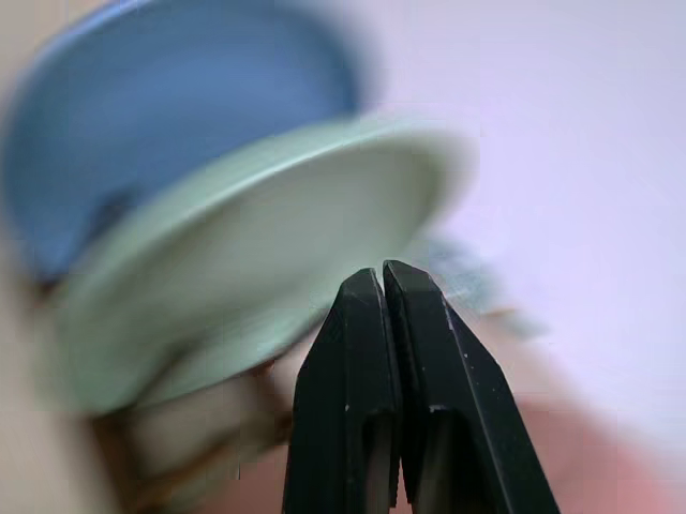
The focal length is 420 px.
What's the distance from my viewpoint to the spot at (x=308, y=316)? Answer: 23.4 cm
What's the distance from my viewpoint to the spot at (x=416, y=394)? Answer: 6.2 cm
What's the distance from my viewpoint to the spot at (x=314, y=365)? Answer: 6.6 cm
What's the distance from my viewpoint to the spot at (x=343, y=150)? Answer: 11.8 cm
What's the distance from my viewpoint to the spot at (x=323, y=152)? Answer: 11.3 cm
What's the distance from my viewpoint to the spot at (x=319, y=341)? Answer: 7.1 cm
